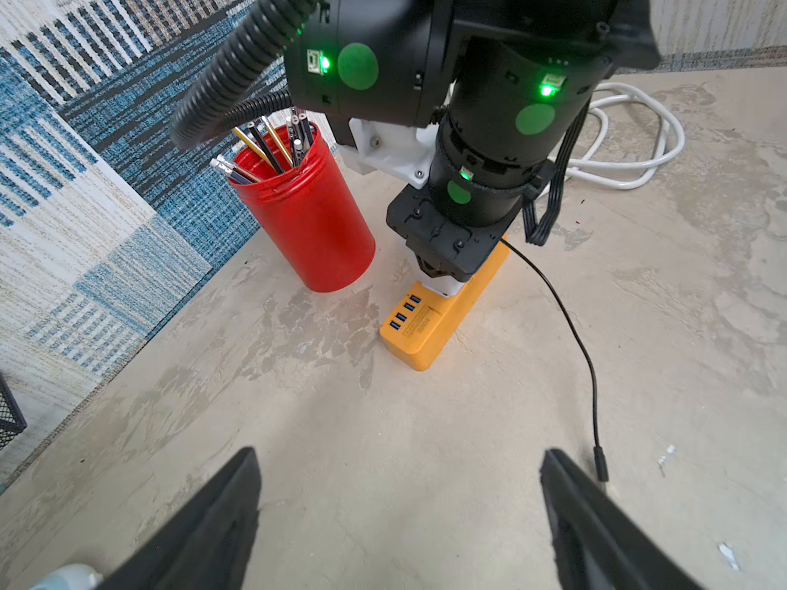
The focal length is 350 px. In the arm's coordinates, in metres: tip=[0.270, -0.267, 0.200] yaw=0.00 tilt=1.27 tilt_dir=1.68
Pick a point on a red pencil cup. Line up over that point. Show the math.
Red pencil cup: pixel (304, 207)
Spot straight below the gripper: (503, 562)
Offset right in the image ~ -0.127 m
Offset up in the image ~ 0.251 m
Image right, in the arm's axes = (cos(yaw), sin(yaw)) = (cos(0.00), sin(0.00)) = (1.000, 0.000)
Image up, in the arm's axes = (-sin(yaw), cos(yaw)) = (0.000, 1.000)
Move = offset right * image right + offset up * image up = -0.127 * (1.000, 0.000) + 0.251 * (0.000, 1.000) = (-0.127, 0.251) m
Goal = tip + move = (0.270, -0.267) + (-0.127, 0.251) = (0.143, -0.016) m
Distance to move = sqrt((-0.127)**2 + 0.251**2) = 0.281 m
Lined up to begin with (within 0.02 m)? 0.281 >= 0.02, so no
